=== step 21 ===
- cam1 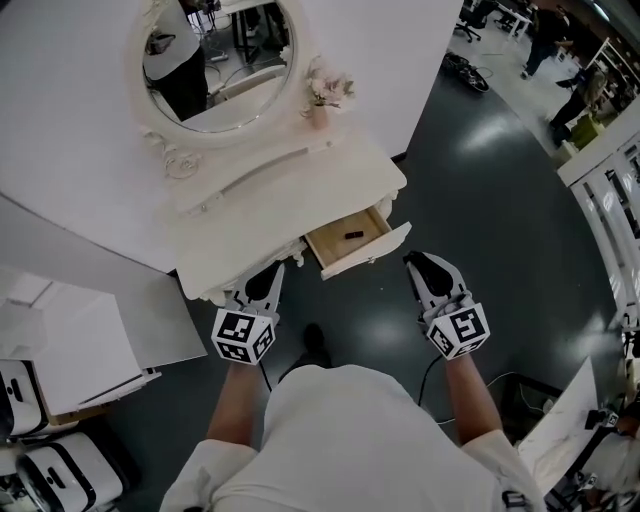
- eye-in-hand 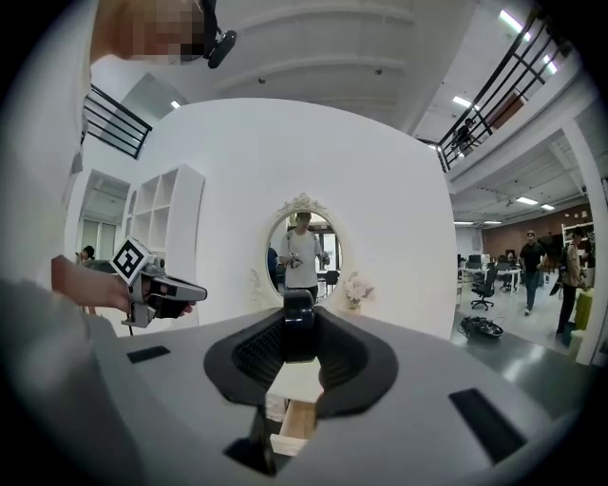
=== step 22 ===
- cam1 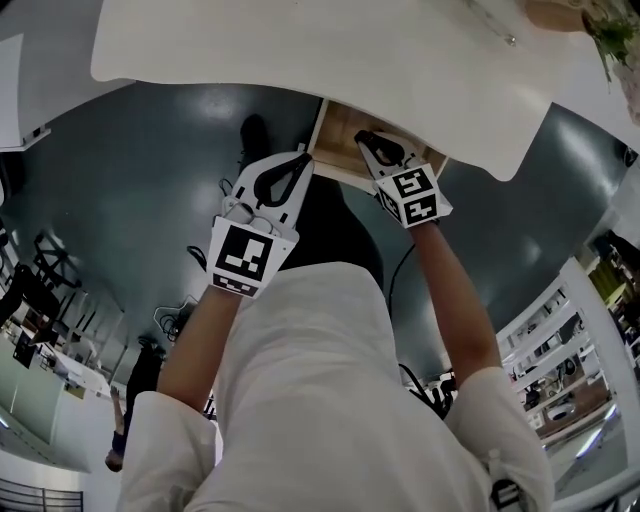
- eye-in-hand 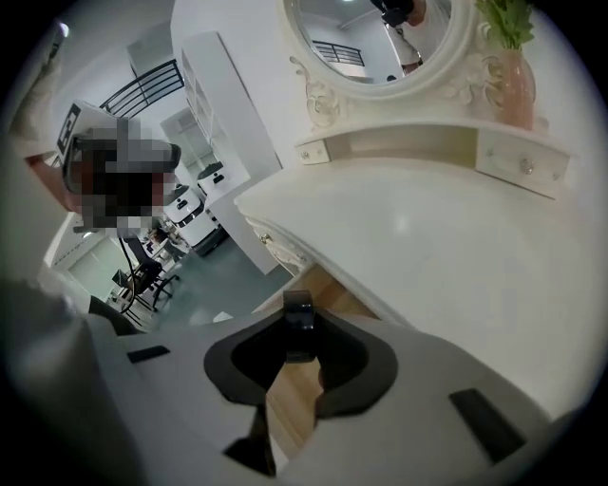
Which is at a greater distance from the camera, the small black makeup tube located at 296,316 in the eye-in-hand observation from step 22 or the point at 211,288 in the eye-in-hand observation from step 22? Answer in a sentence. The point at 211,288 in the eye-in-hand observation from step 22 is the more distant one.
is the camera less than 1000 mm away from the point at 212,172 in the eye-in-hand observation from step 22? no
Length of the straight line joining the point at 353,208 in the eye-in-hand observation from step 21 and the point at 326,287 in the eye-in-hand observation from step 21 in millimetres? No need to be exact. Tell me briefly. That's roughly 479 mm.
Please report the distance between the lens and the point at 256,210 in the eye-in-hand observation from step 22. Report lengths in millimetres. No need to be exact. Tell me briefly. I'd say 356 mm.
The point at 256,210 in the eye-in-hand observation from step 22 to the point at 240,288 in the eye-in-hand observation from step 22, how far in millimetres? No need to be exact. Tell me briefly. I'd say 1267 mm.
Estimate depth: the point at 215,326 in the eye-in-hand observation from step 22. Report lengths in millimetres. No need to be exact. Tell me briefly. It's 65 mm away.
